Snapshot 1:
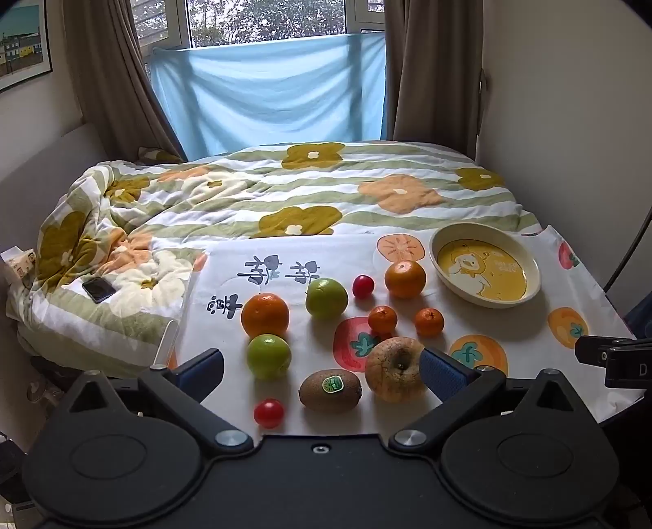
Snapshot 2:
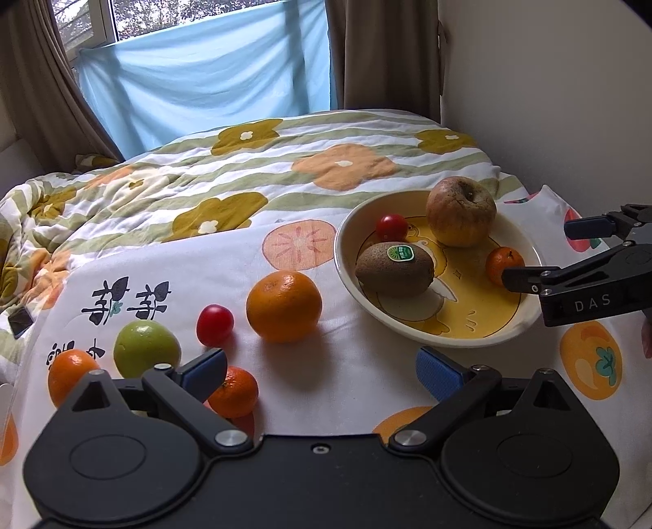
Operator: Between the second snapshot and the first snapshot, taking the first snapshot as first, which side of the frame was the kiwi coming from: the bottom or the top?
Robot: the bottom
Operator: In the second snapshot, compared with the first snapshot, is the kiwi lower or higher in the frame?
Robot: higher
